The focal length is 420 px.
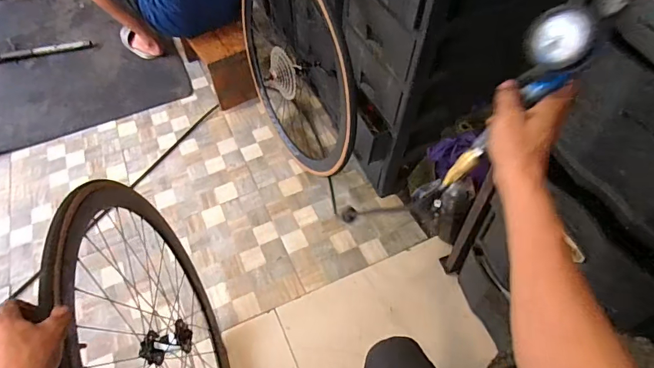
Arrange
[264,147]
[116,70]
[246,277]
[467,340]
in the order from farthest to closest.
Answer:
1. [116,70]
2. [264,147]
3. [246,277]
4. [467,340]

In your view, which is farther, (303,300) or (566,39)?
(303,300)

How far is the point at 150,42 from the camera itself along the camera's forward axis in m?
1.748

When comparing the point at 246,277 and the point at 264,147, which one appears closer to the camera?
the point at 246,277

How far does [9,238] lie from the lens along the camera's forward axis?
128.7 cm

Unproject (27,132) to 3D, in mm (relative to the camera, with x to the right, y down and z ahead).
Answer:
(-1129, -194, 1512)

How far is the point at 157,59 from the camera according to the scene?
1767 millimetres

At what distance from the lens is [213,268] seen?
1.219 metres

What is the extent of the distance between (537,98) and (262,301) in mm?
897

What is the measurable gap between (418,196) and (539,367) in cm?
90.6

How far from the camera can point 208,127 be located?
5.077 feet

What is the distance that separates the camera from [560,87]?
47.3 cm

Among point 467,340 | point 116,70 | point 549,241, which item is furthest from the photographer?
point 116,70

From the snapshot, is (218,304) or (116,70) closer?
(218,304)

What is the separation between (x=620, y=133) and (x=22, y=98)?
6.233 feet

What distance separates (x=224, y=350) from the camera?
1.059 meters

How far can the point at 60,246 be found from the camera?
55.8 cm

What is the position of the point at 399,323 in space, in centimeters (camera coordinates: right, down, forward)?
(18.6, 36.4, 113.2)

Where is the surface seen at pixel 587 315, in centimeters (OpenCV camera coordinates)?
(22.5, 11.5, 38.9)

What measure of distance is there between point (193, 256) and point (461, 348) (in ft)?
2.539

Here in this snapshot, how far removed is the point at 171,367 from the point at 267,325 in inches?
14.87

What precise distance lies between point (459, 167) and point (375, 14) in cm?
61.5

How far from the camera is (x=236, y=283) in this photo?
1188 mm
